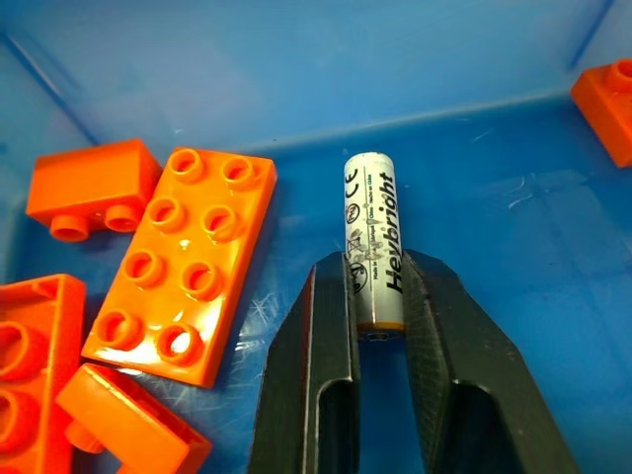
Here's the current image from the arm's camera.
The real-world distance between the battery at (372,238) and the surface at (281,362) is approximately 4.3 cm.
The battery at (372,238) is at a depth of 9.7 cm.
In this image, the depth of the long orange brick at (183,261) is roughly 9.8 cm.
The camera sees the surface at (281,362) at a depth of 6.4 cm.
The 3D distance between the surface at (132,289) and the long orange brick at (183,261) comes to 1.4 cm.
